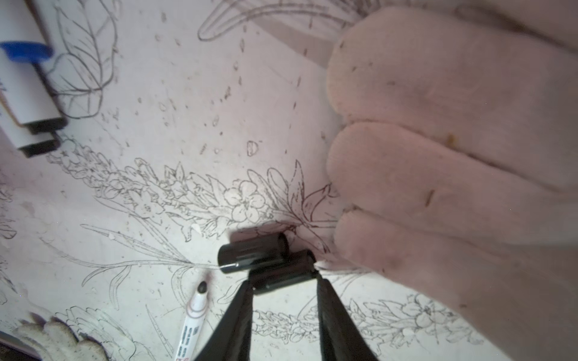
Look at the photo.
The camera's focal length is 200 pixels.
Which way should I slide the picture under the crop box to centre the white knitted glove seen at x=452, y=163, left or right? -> left
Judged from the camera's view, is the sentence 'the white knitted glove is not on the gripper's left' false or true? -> true
